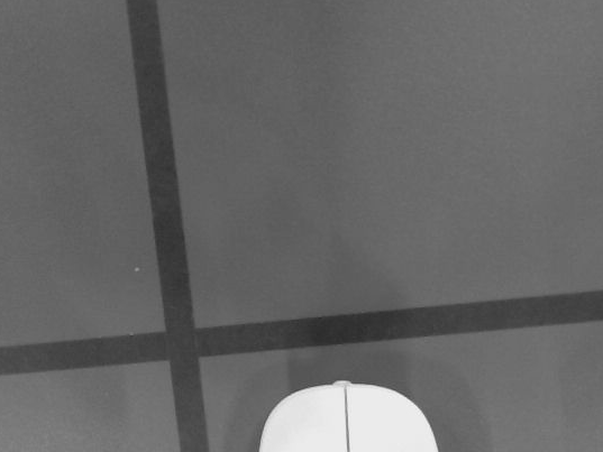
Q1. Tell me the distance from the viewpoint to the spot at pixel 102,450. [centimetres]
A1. I'd say 17.6 centimeters.

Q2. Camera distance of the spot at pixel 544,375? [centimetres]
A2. It's roughly 16.7 centimeters from the lens.

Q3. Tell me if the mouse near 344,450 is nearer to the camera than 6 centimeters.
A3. no

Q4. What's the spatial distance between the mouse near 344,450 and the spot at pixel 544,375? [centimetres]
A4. 7.0 centimeters or so.

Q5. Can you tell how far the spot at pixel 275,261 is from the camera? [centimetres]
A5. It's about 17.0 centimeters away.

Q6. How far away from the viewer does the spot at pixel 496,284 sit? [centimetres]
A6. About 16.7 centimeters from the camera.

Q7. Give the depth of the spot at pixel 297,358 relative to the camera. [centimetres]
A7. Somewhere near 17.1 centimeters.

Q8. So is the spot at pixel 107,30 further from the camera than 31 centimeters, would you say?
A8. no

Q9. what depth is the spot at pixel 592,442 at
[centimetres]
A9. Looks like 16.7 centimeters.

